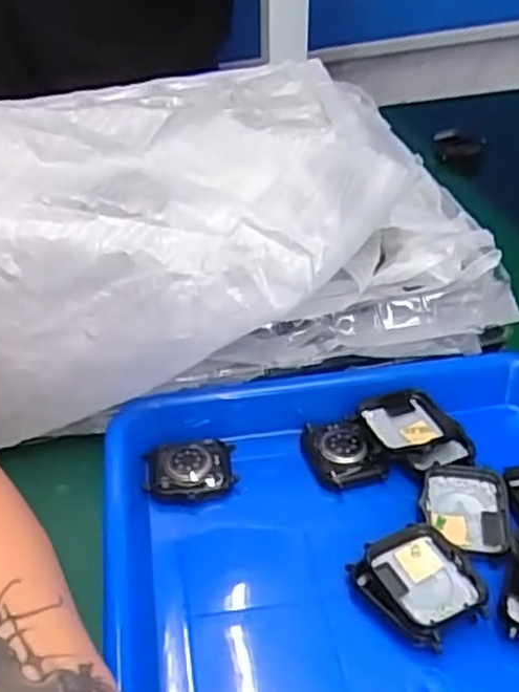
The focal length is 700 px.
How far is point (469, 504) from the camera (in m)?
0.319
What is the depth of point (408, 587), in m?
0.290
